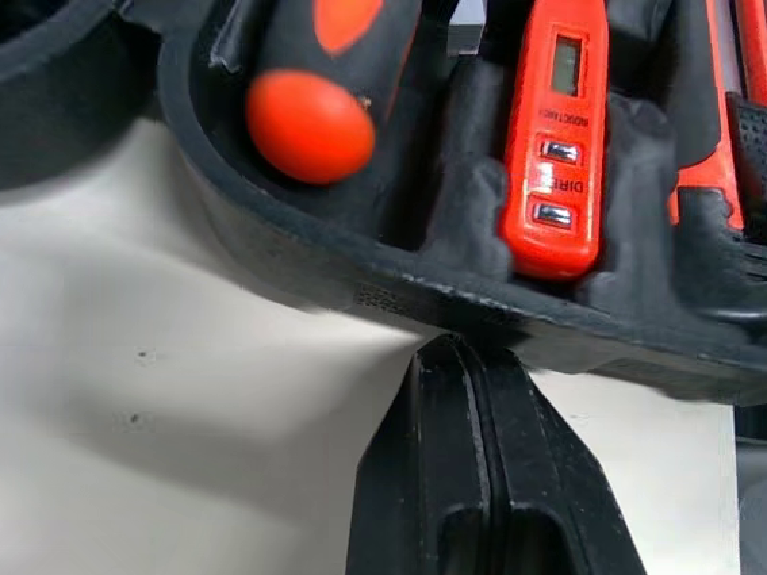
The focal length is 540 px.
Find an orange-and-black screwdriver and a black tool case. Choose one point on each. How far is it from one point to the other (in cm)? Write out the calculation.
Orange-and-black screwdriver: pixel (332, 57), depth ≈ 8.8 cm
Black tool case: pixel (407, 269), depth ≈ 7.4 cm
Difference across the image ≈ 3.9 cm
Depth difference = 8.8 - 7.4 = 1.4 cm
Total distance = √(difference across the image² + depth difference²) = √(3.9² + 1.4²) = 4.1 cm
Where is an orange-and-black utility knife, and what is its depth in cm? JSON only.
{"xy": [747, 203], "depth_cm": 11.0}
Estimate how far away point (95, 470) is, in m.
0.085
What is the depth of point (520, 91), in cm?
9.9
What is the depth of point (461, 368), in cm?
7.9
